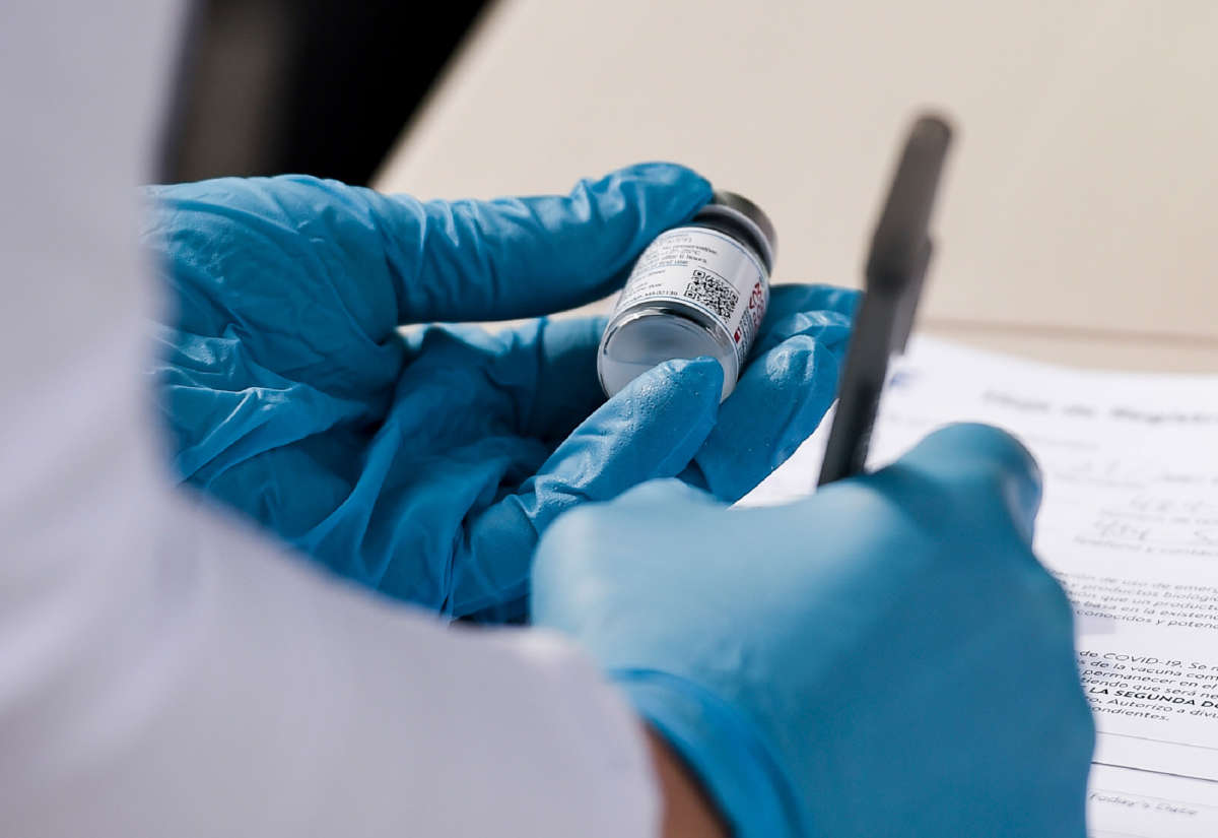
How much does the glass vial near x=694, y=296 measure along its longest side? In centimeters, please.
It's 5.6 cm long.

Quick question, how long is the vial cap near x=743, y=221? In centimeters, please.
Estimated 2.1 cm.

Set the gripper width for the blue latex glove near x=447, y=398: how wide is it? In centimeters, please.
Close to 9.6 cm.

